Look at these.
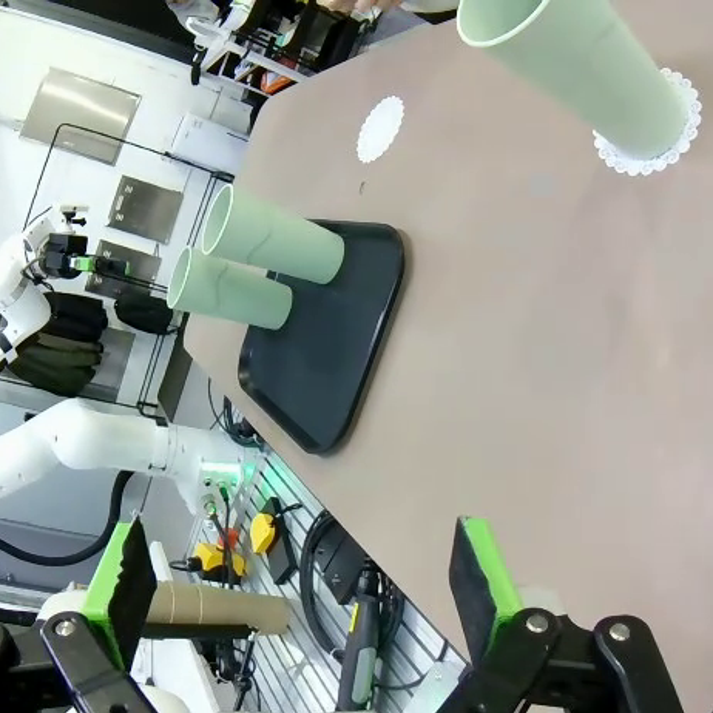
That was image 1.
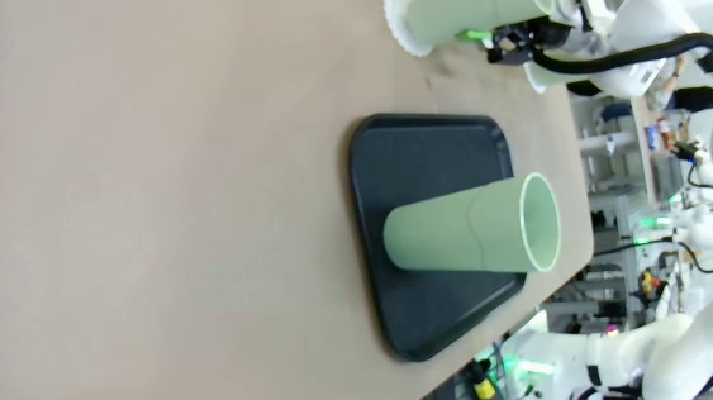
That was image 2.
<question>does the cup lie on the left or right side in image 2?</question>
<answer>right</answer>
